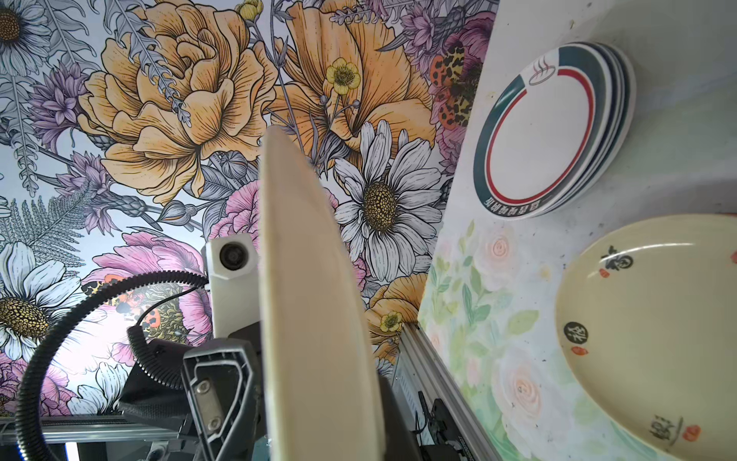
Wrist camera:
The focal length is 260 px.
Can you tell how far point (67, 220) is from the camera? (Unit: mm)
486 millimetres
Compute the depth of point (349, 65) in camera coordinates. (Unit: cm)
50.1 centimetres
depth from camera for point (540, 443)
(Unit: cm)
29.2 centimetres
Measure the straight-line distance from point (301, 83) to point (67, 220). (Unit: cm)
50.3 centimetres
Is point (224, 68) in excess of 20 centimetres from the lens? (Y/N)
Y
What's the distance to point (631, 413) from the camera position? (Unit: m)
0.193 metres
